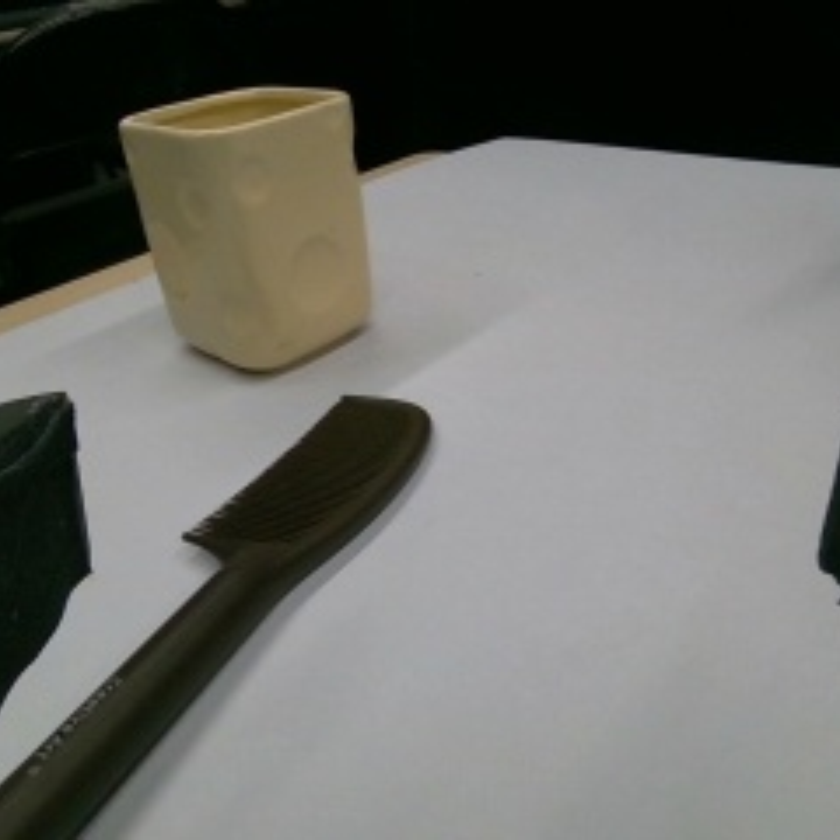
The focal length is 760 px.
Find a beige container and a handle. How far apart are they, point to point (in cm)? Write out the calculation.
Beige container: pixel (243, 152), depth ≈ 29.3 cm
Handle: pixel (47, 799), depth ≈ 16.1 cm
Gap in the image plane ≈ 18.6 cm
Depth gap = 29.3 - 16.1 = 13.2 cm
Total distance = √(gap in the image plane² + depth gap²) = √(18.6² + 13.2²) = 22.8 cm
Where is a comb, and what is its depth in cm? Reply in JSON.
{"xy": [313, 498], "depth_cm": 25.6}
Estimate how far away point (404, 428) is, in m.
0.293
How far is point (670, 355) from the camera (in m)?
0.335
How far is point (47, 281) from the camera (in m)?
1.138
